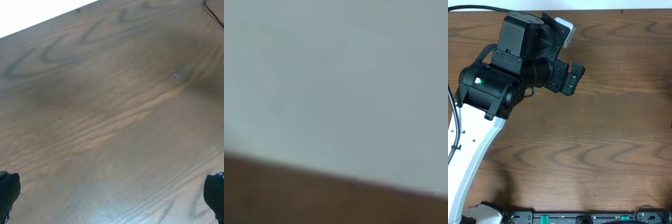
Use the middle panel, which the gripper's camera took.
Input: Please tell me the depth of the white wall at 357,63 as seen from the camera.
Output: Its depth is about 61cm.
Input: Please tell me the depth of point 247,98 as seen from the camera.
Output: Its depth is about 68cm.
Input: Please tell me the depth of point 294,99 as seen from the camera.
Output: Its depth is about 66cm.
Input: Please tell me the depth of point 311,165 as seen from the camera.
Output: Its depth is about 71cm.
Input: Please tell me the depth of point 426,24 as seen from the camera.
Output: Its depth is about 56cm.
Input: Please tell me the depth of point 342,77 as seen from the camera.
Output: Its depth is about 63cm.
